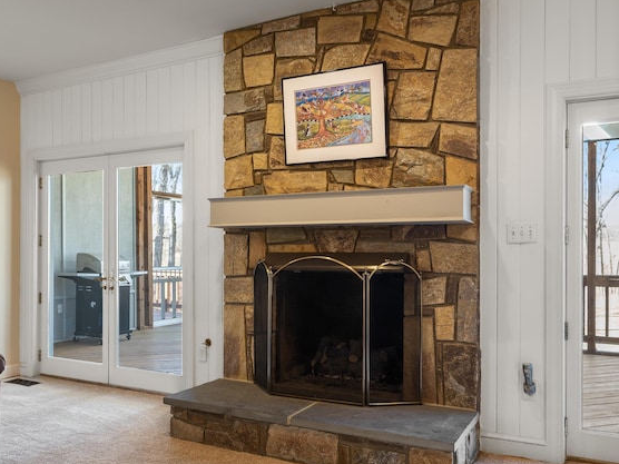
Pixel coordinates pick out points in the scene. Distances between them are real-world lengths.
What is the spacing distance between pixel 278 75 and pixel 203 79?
2.26 feet

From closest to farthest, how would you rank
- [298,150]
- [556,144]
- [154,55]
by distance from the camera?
[556,144]
[298,150]
[154,55]

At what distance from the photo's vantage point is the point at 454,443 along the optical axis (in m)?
2.35

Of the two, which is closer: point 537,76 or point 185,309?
point 537,76

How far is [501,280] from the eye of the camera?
9.38 ft

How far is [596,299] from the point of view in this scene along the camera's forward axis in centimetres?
275

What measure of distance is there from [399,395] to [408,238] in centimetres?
87

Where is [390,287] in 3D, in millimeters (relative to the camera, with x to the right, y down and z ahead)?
(454, 313, 3013)

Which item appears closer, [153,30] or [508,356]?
[508,356]

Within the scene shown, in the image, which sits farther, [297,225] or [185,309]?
[185,309]

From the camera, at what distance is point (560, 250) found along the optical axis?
272cm

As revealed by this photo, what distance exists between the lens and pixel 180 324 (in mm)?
3909

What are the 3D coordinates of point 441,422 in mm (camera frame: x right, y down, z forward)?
(644, 929, 2603)

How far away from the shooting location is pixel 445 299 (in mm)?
2908

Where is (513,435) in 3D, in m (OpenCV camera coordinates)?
(1.08, 1.08, 2.81)

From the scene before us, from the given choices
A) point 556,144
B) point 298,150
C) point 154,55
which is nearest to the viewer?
point 556,144

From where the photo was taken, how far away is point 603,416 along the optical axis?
2.70 metres

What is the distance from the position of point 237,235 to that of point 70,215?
1.84 m

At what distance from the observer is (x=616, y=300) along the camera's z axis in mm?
2714

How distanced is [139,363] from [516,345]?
2.76 metres

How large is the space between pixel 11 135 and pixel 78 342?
1.88 meters

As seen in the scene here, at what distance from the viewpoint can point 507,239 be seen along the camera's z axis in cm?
284

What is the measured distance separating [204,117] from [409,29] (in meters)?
1.56
